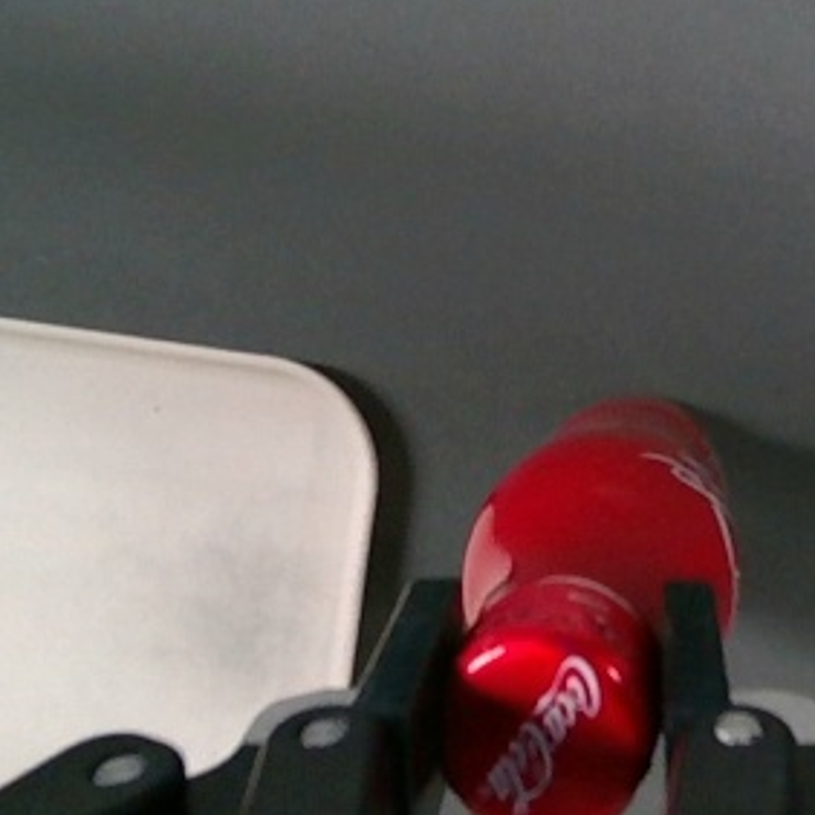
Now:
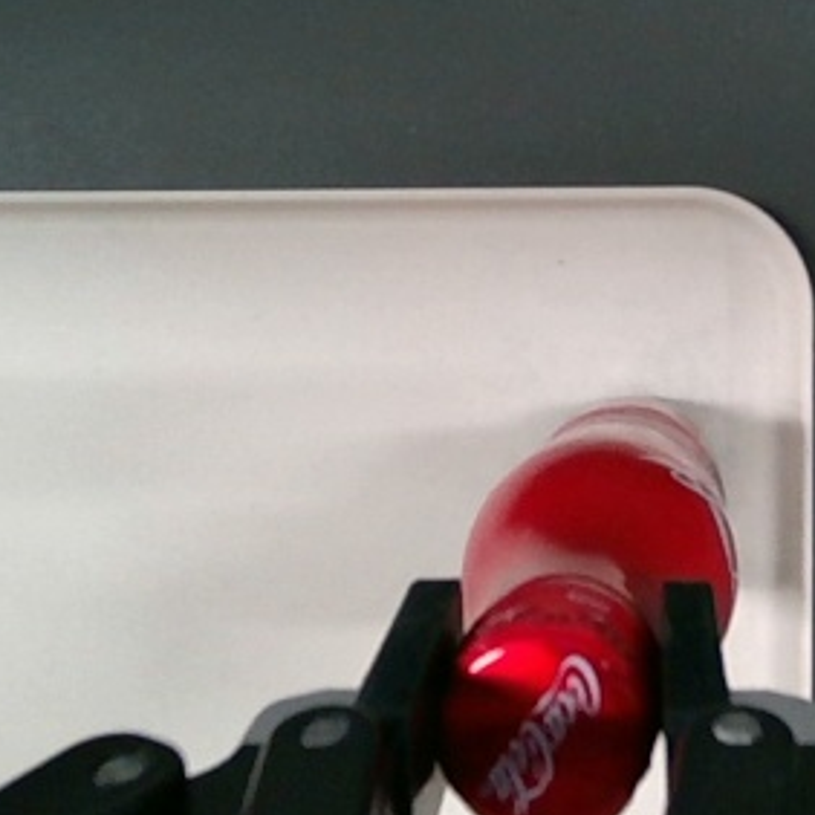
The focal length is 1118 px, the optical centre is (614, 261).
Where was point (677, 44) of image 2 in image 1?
[295, 212]
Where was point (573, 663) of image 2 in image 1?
moved
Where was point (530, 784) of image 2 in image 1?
moved
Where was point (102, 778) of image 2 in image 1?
on the gripper
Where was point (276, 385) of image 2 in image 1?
out of view
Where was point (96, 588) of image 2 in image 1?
out of view
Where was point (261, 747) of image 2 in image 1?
on the gripper
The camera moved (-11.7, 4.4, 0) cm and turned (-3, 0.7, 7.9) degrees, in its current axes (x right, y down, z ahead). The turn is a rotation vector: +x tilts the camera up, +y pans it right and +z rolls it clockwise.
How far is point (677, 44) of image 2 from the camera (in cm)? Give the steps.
In image 1: (295, 212)
Lens distortion: small
With the camera's turn undone = (295, 212) rotated by (3, -0.7, -7.9) degrees = (272, 199)
Shift in x = 272 - 677 = -405 px
Pixels from centre = 272 - 614 = -342 px
Depth = (focal length * move right - pixels from centre * move ahead) / shift = (1118 * (-11.7) - (-342) * 0) / (-405) = (-13080.6 - 0) / (-405) = -13080.6 / (-405) = 32.3 cm
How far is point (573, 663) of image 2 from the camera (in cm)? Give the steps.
In image 1: it moved, so can't triangulate
Depth by eye ~ 13.1 cm
